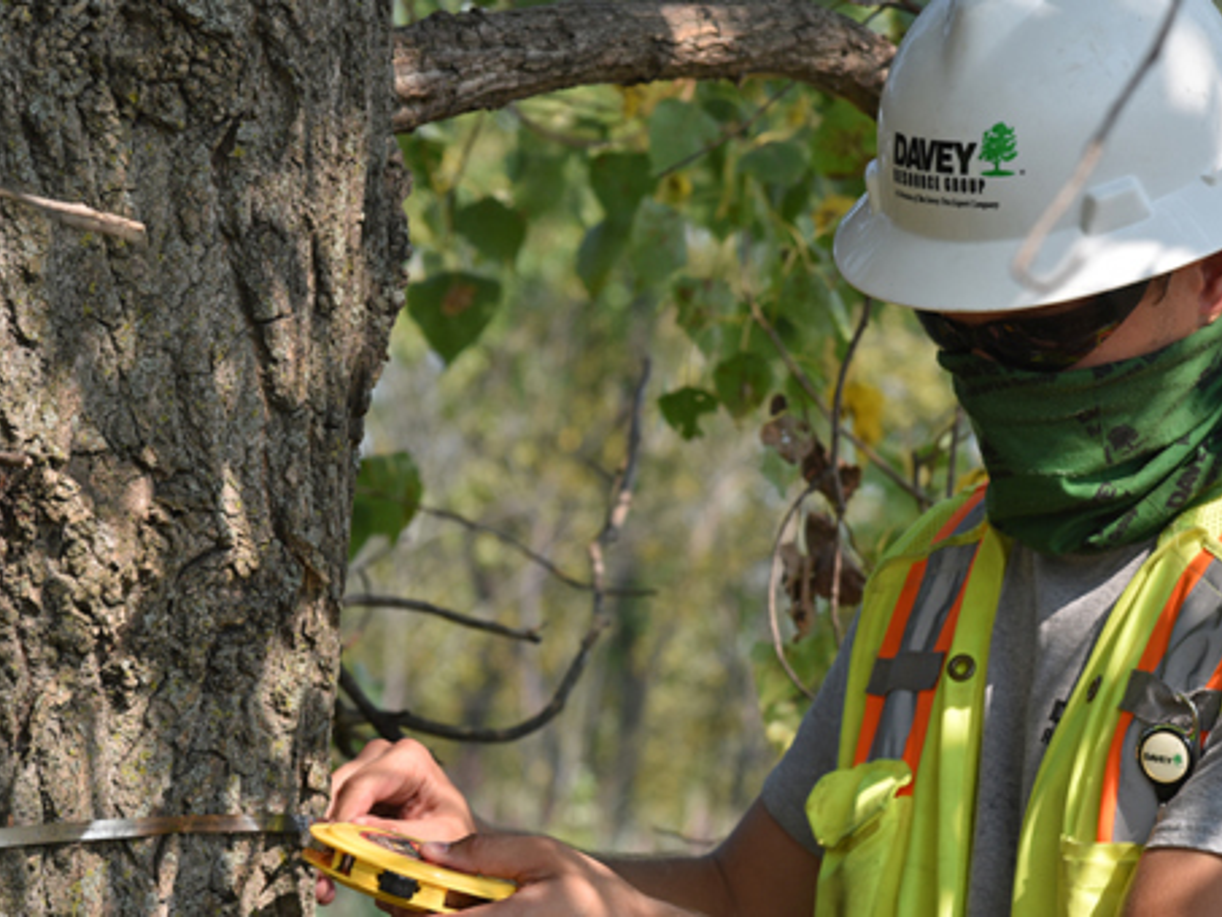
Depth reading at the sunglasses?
approximately 117.9cm
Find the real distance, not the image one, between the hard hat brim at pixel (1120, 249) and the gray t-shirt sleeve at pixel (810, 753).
approximately 39.6cm
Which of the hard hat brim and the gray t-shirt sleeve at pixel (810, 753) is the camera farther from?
the gray t-shirt sleeve
